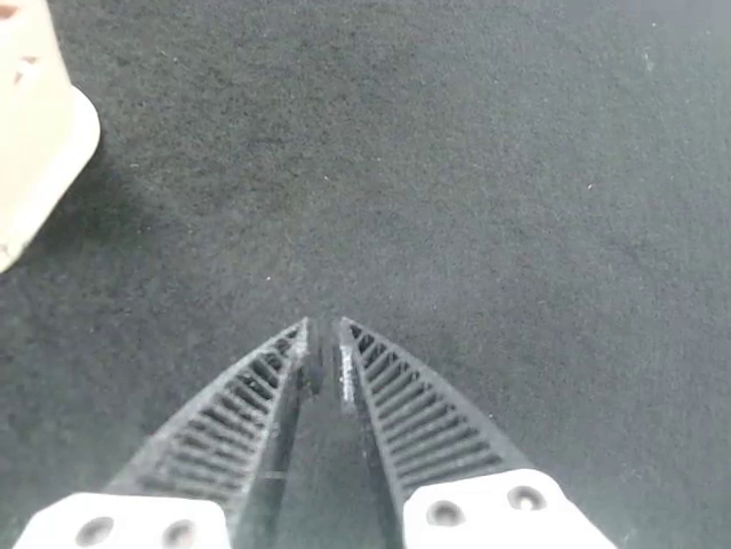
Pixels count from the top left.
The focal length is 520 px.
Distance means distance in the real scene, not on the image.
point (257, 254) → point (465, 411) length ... 96 mm
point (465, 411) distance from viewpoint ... 98 mm
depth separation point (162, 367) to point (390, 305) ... 27 mm
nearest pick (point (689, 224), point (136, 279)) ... Point (136, 279)
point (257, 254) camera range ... 171 mm
